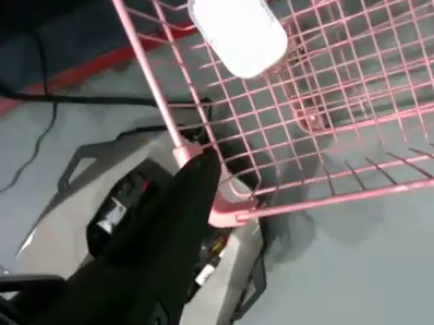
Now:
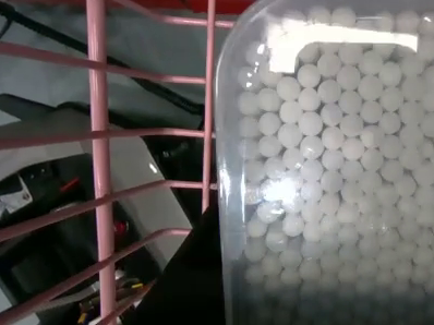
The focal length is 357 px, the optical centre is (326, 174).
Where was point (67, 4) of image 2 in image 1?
[85, 77]
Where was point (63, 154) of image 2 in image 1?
[133, 164]
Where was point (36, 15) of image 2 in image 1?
[69, 95]
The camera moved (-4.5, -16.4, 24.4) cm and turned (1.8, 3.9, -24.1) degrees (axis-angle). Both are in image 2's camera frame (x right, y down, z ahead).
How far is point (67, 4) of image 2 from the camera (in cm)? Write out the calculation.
In image 1: (85, 77)
Lens distortion: small
Corrected for the turn = (85, 77) rotated by (-1.8, -3.9, 24.1) degrees = (114, -13)
Shift in x = 114 − 67 = 47 px
Pixels from centre = 114 − 326 = -212 px
Depth = (focal length × move right − pixels from centre × move ahead) / shift = (357 × (-4.5) − (-212) × 24.4) / 47 = (-1606.5 − (-5172.8)) / 47 = 3566.3 / 47 = 75.9 cm
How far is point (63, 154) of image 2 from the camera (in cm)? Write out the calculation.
In image 1: (133, 164)
Lens distortion: small
Corrected for the turn = (133, 164) rotated by (-1.8, -3.9, 24.1) degrees = (122, 89)
Shift in y = 89 − 154 = -65 px
Pixels from centre = 89 − 174 = -85 px
Depth = (focal length × move down − pixels from centre × move ahead) / shift = (357 × (-16.4) − (-85) × 24.4) / (-65) = (-5854.8 − (-2074)) / (-65) = -3780.8 / (-65) = 58.2 cm
